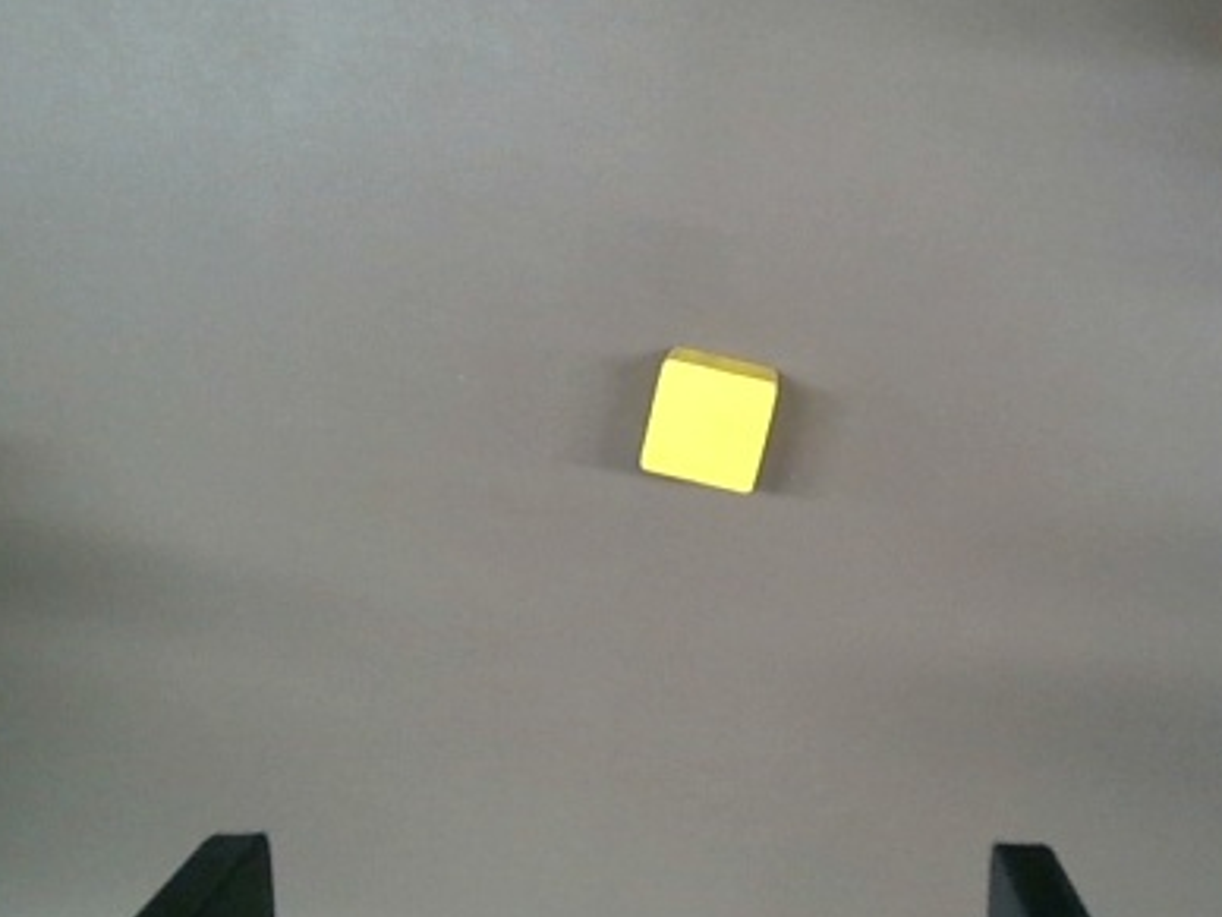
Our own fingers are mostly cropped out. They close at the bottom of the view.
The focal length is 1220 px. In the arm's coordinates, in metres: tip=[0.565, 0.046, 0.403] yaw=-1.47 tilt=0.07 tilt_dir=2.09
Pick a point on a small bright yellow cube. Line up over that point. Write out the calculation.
Small bright yellow cube: at (710, 401)
Where the gripper would land: (743, 448)
Offset right in the picture ≈ -0.014 m
Offset up in the picture ≈ 0.020 m
Picture right, in the arm's axes = (cos(yaw), sin(yaw)) = (cos(-1.47), sin(-1.47)) = (0.101, -0.995)
Picture up, in the arm's axes = (-sin(yaw), cos(yaw)) = (0.995, 0.101)
Move = offset right · picture right + offset up · picture up = -0.014 · (0.101, -0.995) + 0.020 · (0.995, 0.101) = (0.018, 0.016) m
New position = tip + move = (0.565, 0.046) + (0.018, 0.016) = (0.583, 0.062) m
Distance to move = √(0.018² + 0.016²) = 0.024 m
Already lined up (within 0.02 m)? 0.024 ≥ 0.02, so no
